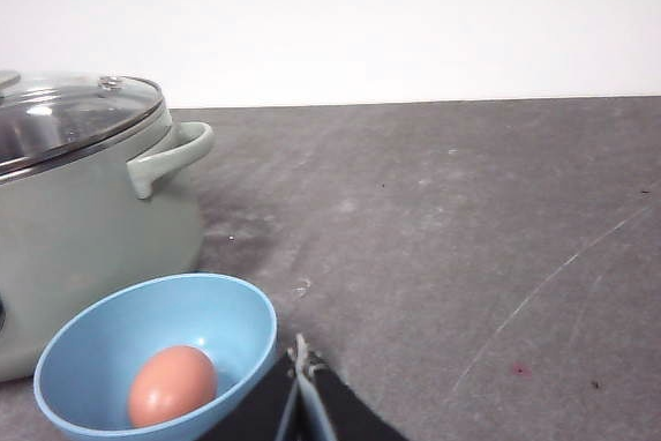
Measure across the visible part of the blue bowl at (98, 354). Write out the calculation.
Physical size ≈ 11.8 cm
Opposite edges: (61, 431), (258, 289)
Apparent size = √((258 - 61)² + (431 - 289)²) = 243 px
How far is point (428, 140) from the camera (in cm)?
60.8
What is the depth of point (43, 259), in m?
0.28
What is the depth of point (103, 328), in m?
0.29
